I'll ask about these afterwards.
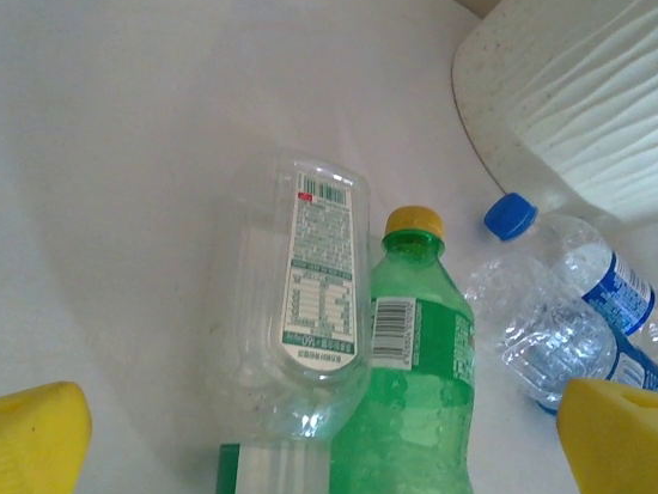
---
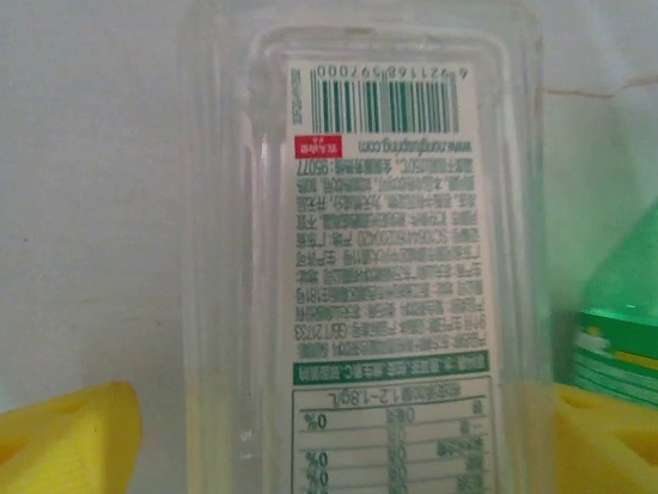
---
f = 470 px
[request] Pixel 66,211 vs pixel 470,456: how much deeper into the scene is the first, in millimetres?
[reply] 43mm
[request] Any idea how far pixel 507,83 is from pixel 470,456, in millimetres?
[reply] 100mm
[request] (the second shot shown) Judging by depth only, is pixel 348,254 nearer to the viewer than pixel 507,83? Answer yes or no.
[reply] yes
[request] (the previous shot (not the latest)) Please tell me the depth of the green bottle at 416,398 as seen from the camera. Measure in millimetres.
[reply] 184mm
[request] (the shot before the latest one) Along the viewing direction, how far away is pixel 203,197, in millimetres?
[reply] 228mm
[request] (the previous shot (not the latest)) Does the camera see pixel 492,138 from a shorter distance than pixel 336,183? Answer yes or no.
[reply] no
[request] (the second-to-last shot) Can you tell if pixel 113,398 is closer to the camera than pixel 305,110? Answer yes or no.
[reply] yes
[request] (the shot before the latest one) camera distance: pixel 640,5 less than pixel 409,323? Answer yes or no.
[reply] no
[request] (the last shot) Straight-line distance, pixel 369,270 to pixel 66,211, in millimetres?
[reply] 81mm
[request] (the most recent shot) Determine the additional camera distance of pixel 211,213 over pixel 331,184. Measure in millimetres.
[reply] 50mm
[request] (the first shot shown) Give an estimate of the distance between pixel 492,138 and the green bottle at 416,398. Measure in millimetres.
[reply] 235mm
